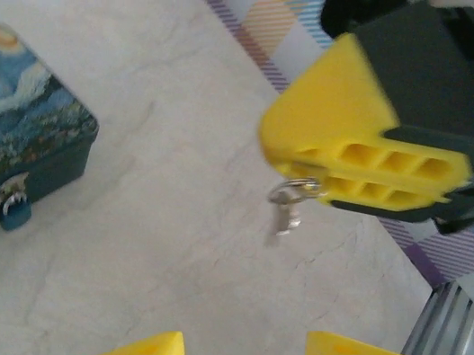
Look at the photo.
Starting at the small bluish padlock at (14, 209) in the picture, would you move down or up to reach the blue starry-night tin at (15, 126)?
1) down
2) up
2
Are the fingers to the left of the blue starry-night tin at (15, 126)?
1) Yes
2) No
2
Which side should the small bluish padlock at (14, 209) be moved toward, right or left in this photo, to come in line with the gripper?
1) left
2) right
2
